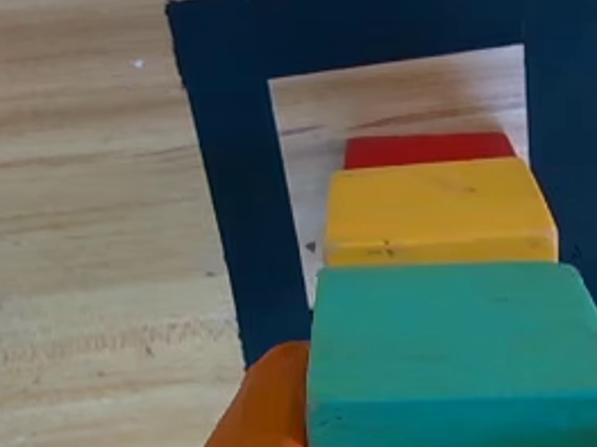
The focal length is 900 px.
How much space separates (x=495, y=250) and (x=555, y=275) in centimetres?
1.8

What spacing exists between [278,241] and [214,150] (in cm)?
2.9

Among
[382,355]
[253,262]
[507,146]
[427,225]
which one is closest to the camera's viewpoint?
[382,355]

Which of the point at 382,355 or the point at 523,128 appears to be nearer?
the point at 382,355

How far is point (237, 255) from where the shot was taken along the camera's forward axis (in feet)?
0.79

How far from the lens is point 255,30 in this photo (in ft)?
0.72

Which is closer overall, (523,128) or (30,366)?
(523,128)

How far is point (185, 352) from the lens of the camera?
0.827 ft

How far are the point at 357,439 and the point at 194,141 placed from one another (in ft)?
0.44

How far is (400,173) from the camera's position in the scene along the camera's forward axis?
17.9 centimetres

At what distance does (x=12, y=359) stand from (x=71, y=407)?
0.02 m

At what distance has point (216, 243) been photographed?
0.24 m

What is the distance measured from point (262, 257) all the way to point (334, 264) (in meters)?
0.09

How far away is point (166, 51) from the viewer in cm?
22.3

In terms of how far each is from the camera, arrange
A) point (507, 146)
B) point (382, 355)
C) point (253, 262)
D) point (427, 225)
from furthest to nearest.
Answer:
point (253, 262) > point (507, 146) > point (427, 225) > point (382, 355)

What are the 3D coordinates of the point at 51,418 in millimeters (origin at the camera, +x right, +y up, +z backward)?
(-71, -57, -263)

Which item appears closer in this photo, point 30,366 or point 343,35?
point 343,35

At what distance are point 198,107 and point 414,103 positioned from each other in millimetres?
53

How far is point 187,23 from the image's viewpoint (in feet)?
0.72

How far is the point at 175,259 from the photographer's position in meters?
0.24

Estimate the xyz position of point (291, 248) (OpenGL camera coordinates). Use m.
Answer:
(-0.001, -0.007, -0.239)

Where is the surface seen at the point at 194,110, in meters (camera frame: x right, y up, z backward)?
(-0.025, 0.027, -0.228)

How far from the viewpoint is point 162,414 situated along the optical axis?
0.26 m
